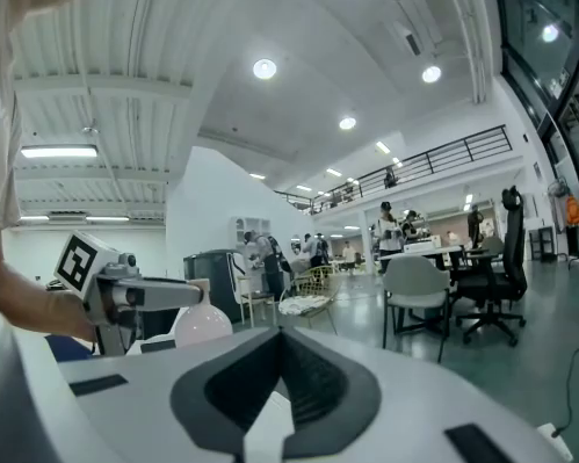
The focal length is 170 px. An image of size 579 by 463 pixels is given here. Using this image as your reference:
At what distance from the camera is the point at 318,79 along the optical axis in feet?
12.279

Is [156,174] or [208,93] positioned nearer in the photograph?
[208,93]

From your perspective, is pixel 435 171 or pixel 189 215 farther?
pixel 435 171

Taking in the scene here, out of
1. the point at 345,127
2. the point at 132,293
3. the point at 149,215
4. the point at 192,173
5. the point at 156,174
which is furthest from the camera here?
the point at 345,127

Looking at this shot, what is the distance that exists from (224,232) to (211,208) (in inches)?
21.61

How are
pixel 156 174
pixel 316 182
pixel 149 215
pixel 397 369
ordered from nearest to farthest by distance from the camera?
1. pixel 397 369
2. pixel 156 174
3. pixel 149 215
4. pixel 316 182

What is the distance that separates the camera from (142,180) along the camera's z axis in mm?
2407

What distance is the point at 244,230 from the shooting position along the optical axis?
363.8 cm

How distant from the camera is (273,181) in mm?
7831

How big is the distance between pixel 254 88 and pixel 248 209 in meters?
3.292

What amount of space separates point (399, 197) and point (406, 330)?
428.7 centimetres

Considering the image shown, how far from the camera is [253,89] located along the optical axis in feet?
12.818

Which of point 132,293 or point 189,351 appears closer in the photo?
point 189,351

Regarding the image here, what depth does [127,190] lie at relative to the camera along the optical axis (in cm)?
287.5

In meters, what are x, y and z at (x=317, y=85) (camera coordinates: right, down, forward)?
(0.757, -3.900, 3.910)

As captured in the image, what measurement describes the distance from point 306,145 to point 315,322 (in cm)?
607.6

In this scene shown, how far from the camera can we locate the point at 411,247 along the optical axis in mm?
1368

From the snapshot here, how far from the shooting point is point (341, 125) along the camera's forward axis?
4.825m

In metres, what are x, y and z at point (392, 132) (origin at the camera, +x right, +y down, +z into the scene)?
(3.569, -3.430, 5.173)

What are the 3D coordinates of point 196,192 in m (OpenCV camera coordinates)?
(-1.793, -0.778, 3.125)

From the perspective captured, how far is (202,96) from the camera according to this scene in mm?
1275

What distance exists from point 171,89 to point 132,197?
322.3 cm

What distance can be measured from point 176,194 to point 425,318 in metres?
3.628
